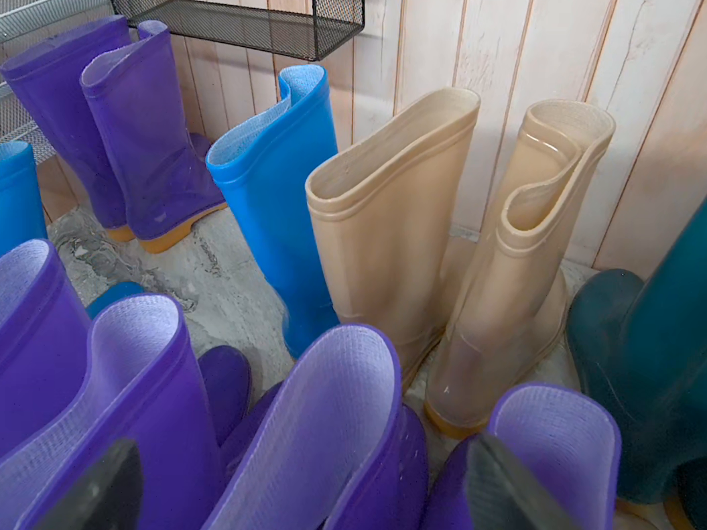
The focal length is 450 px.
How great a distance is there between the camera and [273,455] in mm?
185

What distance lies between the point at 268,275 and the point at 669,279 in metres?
0.32

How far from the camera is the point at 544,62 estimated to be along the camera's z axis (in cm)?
51.3

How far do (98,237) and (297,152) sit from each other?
1.581 ft

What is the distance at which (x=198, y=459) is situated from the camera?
25.0 centimetres

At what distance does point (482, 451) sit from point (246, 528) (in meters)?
0.11

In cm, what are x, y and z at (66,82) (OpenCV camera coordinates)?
(-34.3, -20.3, 48.2)

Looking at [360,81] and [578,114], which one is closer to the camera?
[578,114]

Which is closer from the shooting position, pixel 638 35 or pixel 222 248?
pixel 638 35

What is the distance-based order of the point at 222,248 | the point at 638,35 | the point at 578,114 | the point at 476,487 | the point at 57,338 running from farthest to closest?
the point at 222,248, the point at 638,35, the point at 578,114, the point at 57,338, the point at 476,487

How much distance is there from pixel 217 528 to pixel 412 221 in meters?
0.25

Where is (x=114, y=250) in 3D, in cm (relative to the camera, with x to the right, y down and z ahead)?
(-36.9, -2.1, 65.6)

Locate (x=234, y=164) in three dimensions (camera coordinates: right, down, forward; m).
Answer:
(-0.087, -0.068, 0.310)

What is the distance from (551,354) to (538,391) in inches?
13.95

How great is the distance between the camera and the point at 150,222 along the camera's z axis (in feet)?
2.02

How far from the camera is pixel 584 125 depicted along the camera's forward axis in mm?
330

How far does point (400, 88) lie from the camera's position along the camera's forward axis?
61.7cm

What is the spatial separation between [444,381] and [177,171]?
1.326 ft

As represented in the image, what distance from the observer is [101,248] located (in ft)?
2.16

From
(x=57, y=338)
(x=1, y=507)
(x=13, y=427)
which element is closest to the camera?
(x=1, y=507)

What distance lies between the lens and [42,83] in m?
0.47

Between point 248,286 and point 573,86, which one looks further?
point 248,286

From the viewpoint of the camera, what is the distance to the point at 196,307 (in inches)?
22.82
